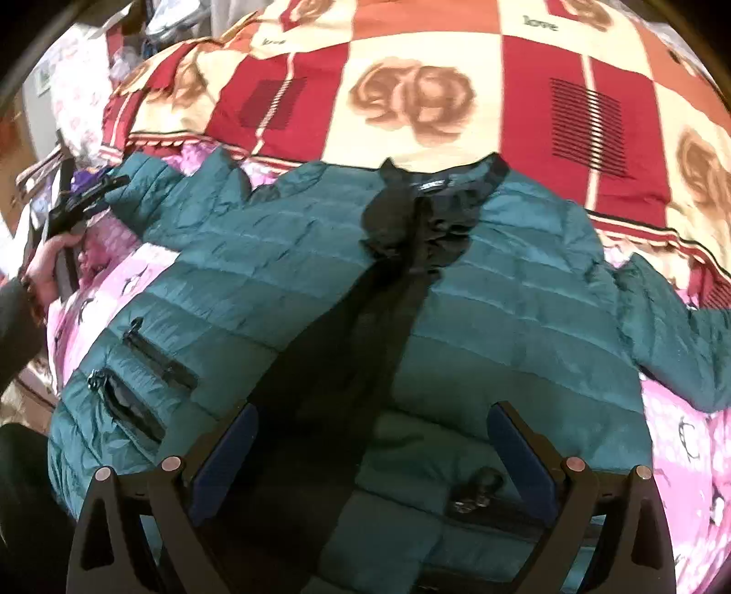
(1) Can you see a dark teal quilted jacket? Reply YES or NO.
Solution: YES
(2) Seen from the camera, which is farther off, point (249, 466) or point (290, 361)?
Solution: It would be point (290, 361).
